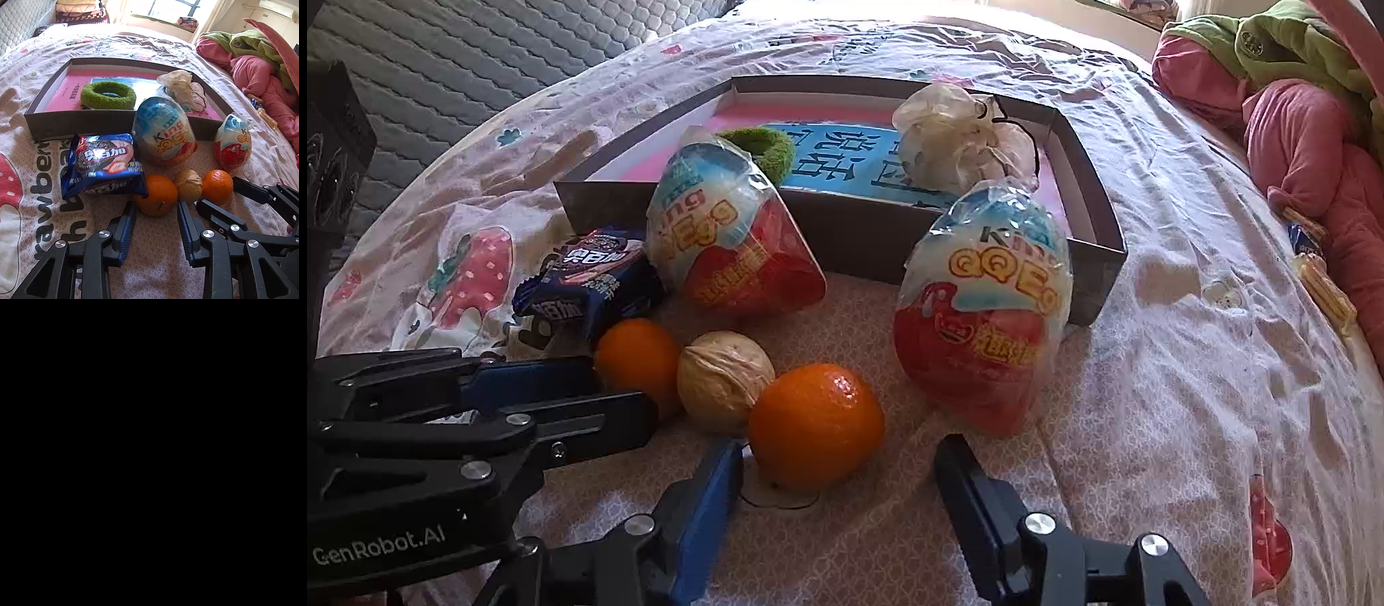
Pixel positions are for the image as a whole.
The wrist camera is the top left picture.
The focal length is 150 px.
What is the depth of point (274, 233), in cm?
14.8
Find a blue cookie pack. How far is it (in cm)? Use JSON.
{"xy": [102, 162], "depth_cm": 10.3}
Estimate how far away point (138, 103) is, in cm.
20.9
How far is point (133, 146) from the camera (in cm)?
12.4
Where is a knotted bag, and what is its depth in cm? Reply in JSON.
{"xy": [183, 88], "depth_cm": 21.8}
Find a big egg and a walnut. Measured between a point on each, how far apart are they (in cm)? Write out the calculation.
Big egg: at (165, 132), depth ≈ 11.5 cm
Walnut: at (188, 186), depth ≈ 13.0 cm
Difference in the image plane ≈ 4.9 cm
Depth difference = 13.0 - 11.5 = 1.5 cm
Straight-line distance = sqrt(difference in the image plane^2 + depth difference^2) = sqrt(4.9^2 + 1.5^2) = 5.1 cm
